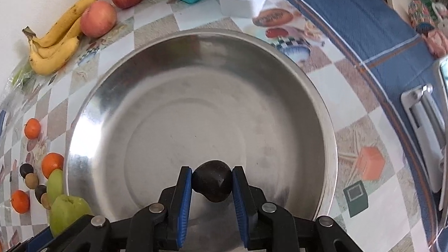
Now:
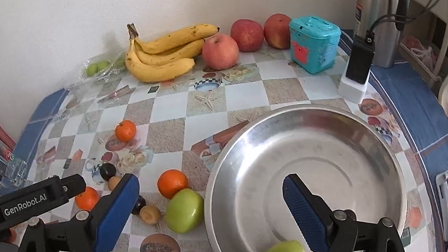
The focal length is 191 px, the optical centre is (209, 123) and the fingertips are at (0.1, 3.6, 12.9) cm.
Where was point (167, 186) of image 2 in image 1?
[47, 171]
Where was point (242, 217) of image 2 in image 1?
[106, 189]
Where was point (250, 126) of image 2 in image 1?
[96, 87]
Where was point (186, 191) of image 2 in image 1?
[57, 172]
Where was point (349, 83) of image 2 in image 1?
out of view
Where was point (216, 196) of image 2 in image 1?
[73, 172]
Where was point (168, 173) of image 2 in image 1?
[48, 158]
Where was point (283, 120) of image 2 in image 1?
[134, 66]
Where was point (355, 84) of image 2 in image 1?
out of view
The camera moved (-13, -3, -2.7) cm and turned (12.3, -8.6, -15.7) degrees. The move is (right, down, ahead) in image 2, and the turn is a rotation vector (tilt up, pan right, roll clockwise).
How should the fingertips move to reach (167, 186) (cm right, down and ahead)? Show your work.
In image 1: (47, 171)
Lens distortion: too large to triangulate
Estimated depth ~ 20.1 cm
Right of the camera ~ -4.6 cm
Down from the camera ~ 7.0 cm
Offset = (right, down, depth) - fingertips = (-4.6, 7.0, 20.1) - (0.1, 3.6, 12.9) = (-4.7, 3.4, 7.2) cm
Would the fingertips close on that exact spot? no
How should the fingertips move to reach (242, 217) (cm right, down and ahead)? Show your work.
In image 1: (106, 189)
Lens distortion: too large to triangulate
Estimated depth ~ 18.6 cm
Right of the camera ~ 3.6 cm
Down from the camera ~ 10.2 cm
Offset = (right, down, depth) - fingertips = (3.6, 10.2, 18.6) - (0.1, 3.6, 12.9) = (3.5, 6.6, 5.7) cm
Would the fingertips close on that exact spot? no
